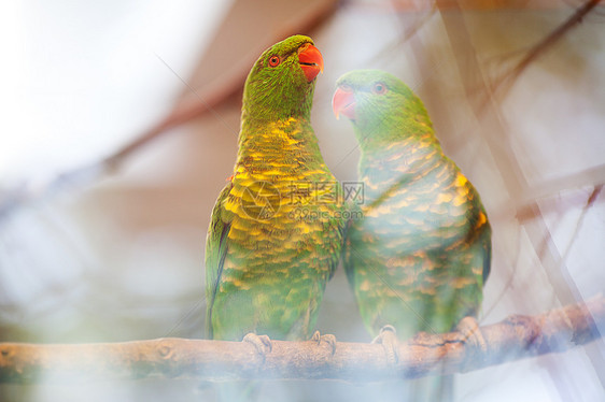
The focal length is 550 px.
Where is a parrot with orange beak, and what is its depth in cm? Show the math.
Position in the image: (275, 210)
Opposite edges: (262, 345), (294, 36)
Apparent size = sqrt((294 - 262)^2 + (345 - 36)^2) = 311 px
Physical size ≈ 15.5 cm
Depth = focal length * physical size / apparent size = 550 * 15.5 / 311 = 27.4 cm
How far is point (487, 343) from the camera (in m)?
0.296
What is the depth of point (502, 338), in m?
0.298
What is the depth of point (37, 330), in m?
0.230
